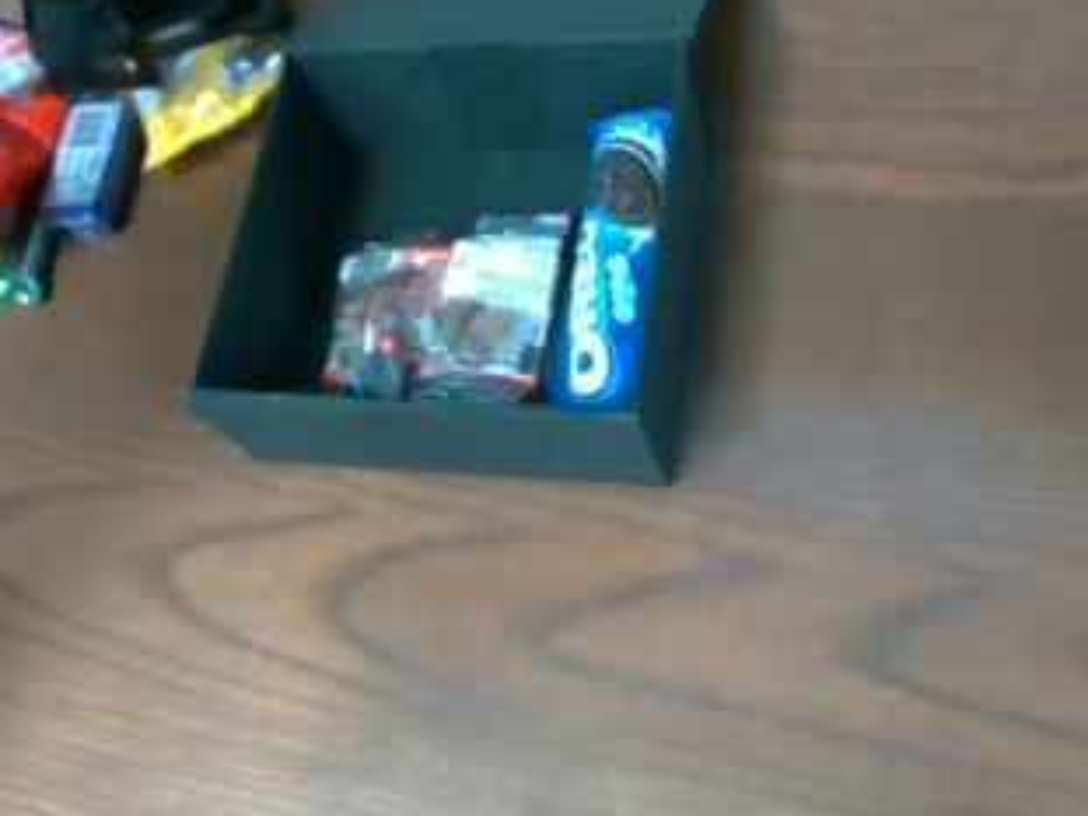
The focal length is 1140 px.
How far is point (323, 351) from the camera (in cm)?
56.8
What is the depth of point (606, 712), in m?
0.473
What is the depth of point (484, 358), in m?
0.513
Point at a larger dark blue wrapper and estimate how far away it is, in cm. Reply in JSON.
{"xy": [613, 250], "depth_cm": 49.6}
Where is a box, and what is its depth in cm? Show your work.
Pixel: (512, 26)
Edges: (263, 135), (704, 189)
Span in the image = sqrt((704 - 263)^2 + (189 - 135)^2) = 444 px
Actual span ≈ 21.0 cm
Depth = focal length * actual span / span in the image = 1140 * 21.0 / 444 = 53.9 cm
